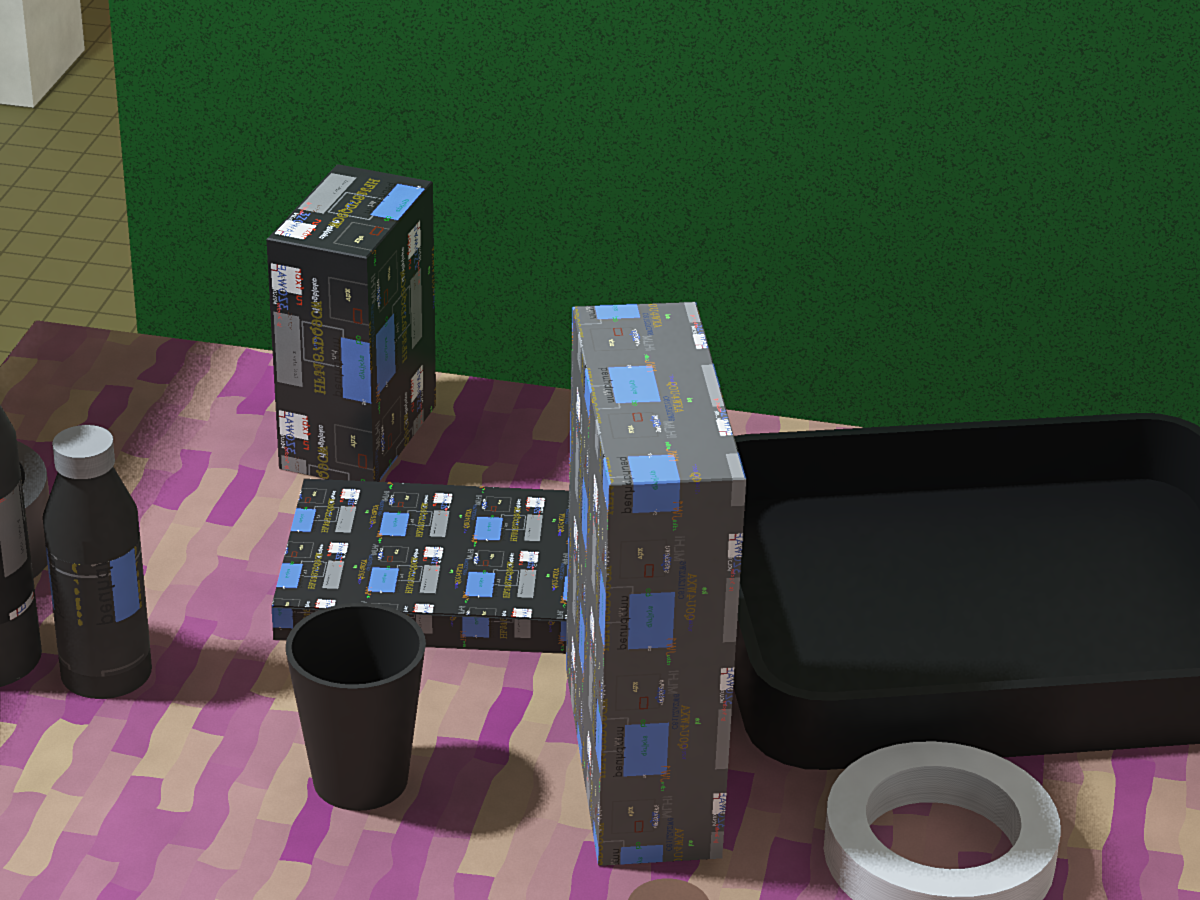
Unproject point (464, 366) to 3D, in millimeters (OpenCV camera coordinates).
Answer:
(-98, -60, 1900)

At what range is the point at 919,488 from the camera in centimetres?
156.4

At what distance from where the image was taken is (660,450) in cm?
118.9

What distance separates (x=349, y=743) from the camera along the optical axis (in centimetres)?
129.0

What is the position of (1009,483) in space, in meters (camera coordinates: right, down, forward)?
(0.244, 0.020, 1.571)

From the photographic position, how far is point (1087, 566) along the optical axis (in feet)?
4.936

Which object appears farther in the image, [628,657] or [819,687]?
[819,687]

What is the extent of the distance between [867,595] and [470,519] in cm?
22.8

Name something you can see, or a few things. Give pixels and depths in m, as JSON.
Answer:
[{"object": "cup", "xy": [359, 717], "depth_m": 1.278}, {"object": "bottle", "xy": [95, 569], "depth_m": 1.344}]

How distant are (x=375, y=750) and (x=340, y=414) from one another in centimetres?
29.7

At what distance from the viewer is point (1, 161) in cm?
345.0

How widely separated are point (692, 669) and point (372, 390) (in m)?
0.368

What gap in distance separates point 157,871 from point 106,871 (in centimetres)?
2.5

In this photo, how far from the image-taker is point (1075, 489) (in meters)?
1.570

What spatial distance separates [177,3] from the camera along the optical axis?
1.789 meters

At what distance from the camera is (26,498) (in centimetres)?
145.9

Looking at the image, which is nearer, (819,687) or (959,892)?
(959,892)
